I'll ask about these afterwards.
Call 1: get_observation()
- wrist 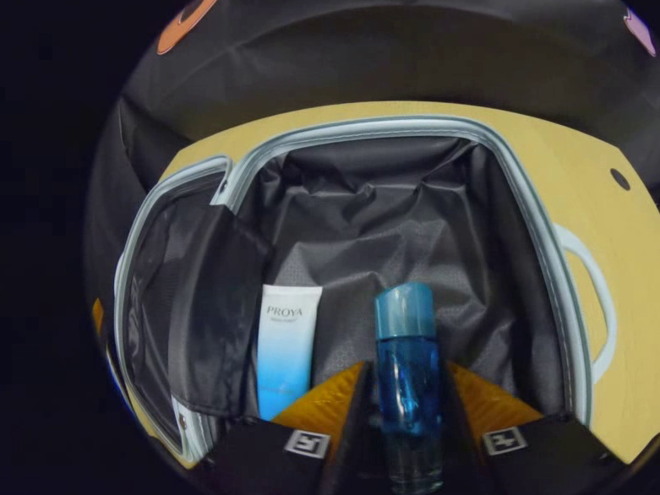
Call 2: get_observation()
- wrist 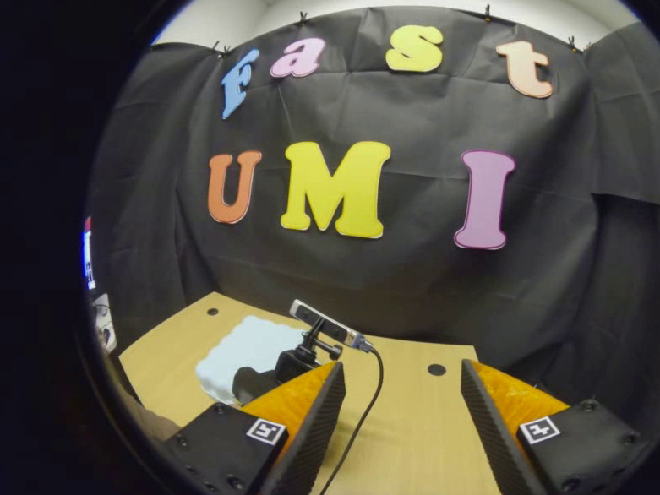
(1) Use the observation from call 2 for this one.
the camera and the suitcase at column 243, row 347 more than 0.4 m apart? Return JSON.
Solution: {"value": true}
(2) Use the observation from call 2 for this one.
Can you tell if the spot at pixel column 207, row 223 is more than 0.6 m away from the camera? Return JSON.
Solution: {"value": true}
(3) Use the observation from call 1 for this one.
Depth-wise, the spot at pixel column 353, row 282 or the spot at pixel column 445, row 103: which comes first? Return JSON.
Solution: {"value": "spot at pixel column 353, row 282"}
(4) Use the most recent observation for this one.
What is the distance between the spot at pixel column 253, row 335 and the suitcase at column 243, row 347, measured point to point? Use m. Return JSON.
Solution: {"value_m": 0.075}
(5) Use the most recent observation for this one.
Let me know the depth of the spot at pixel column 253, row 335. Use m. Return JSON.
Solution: {"value_m": 0.800}
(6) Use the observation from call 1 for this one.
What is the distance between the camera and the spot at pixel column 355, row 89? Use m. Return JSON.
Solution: {"value_m": 0.394}
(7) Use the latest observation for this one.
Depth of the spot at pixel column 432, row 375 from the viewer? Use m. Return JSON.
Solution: {"value_m": 0.619}
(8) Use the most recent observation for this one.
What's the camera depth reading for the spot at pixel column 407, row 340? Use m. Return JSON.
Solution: {"value_m": 0.812}
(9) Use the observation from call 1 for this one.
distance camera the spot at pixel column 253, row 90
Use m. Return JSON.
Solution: {"value_m": 0.369}
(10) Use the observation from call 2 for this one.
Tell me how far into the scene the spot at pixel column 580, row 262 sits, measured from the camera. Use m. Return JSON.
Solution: {"value_m": 0.544}
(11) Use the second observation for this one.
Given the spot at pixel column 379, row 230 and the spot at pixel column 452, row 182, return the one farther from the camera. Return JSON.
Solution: {"value": "spot at pixel column 379, row 230"}
